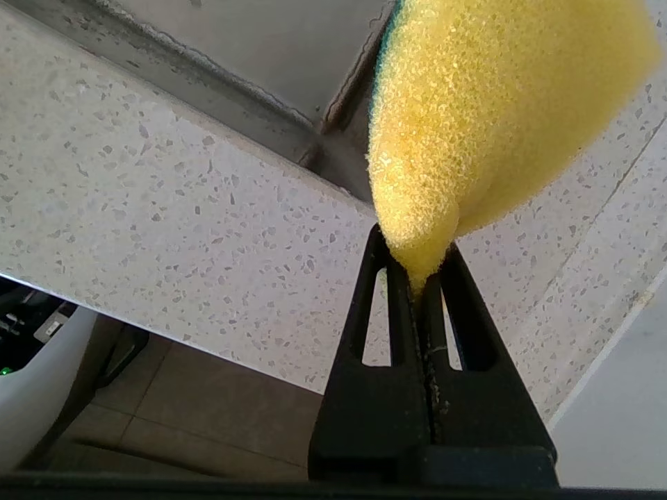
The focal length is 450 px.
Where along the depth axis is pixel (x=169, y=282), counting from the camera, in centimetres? Roughly 21.8 centimetres from the viewpoint.
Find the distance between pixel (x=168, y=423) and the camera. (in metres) Close to 1.302 metres.
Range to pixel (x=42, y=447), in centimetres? It's 97.7 centimetres away.
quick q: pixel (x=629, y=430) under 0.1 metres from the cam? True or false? False
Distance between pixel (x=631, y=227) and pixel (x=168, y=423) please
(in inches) Approximately 52.9 inches.
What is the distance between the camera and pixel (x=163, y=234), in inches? I'd estimate 8.3 inches.
